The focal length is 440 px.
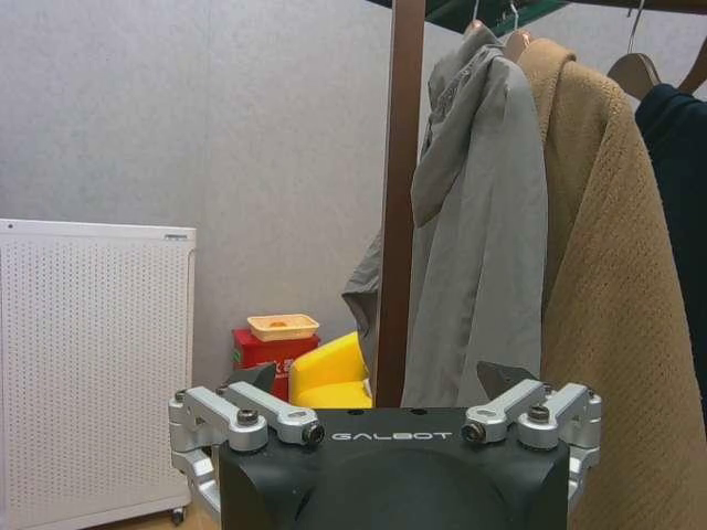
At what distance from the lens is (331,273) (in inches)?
85.33

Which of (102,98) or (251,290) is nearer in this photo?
(102,98)

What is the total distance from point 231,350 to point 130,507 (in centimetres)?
70.5

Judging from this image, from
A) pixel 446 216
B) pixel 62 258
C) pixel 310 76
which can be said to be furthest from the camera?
pixel 310 76

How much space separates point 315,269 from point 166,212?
71.5 centimetres

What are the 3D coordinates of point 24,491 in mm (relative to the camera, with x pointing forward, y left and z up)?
(1338, 1020, -683)

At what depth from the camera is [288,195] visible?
2.009 meters

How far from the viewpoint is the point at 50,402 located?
1.333 metres

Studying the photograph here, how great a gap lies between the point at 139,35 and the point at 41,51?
33.2cm

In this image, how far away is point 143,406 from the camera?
1.468m

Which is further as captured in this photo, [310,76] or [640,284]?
[310,76]

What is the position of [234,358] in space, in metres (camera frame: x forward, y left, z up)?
(1.960, 0.543, -0.394)

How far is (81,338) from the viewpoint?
1.349 m

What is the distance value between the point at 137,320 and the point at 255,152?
2.903 feet

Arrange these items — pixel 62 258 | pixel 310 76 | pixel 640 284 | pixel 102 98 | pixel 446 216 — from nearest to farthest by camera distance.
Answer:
pixel 640 284
pixel 446 216
pixel 62 258
pixel 102 98
pixel 310 76

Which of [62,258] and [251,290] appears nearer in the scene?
[62,258]

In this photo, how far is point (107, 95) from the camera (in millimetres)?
1626

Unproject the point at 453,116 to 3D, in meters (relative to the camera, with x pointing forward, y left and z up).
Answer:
(0.383, -0.086, 0.136)

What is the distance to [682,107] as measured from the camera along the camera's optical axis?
0.447 meters

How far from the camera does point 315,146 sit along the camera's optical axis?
80.18 inches

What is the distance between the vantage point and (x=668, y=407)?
298 millimetres

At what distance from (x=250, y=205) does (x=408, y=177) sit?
5.100 feet

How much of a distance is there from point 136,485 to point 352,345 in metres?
0.940
